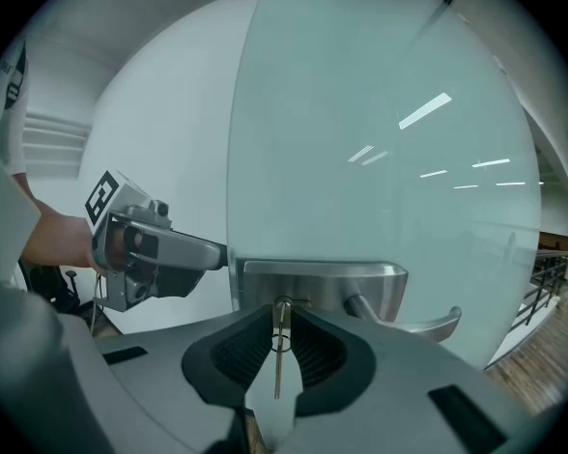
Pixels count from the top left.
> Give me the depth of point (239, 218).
136 millimetres
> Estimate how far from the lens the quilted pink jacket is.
I can't find the quilted pink jacket in this picture.
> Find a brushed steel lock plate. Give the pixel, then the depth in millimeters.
(326, 280), 129 millimetres
